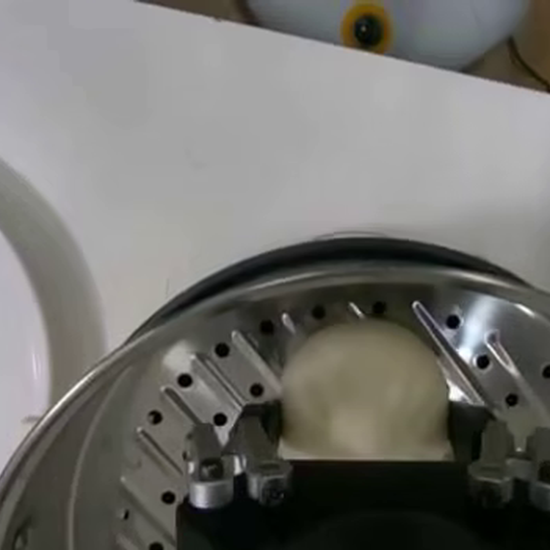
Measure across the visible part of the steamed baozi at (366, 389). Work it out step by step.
Real span ≈ 7.5 cm
Edge pixels: (281, 389), (447, 389)
Apparent span = 447 - 281 = 166 px
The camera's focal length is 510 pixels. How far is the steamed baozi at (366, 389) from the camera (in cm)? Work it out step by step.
Depth = focal length * real span / apparent span = 510 * 7.5 / 166 = 23.0 cm
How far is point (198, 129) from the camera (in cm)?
35.5
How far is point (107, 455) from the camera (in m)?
0.242
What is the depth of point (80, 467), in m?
0.237
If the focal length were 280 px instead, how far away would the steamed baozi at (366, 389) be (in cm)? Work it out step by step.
Depth = focal length * real span / apparent span = 280 * 7.5 / 166 = 12.7 cm
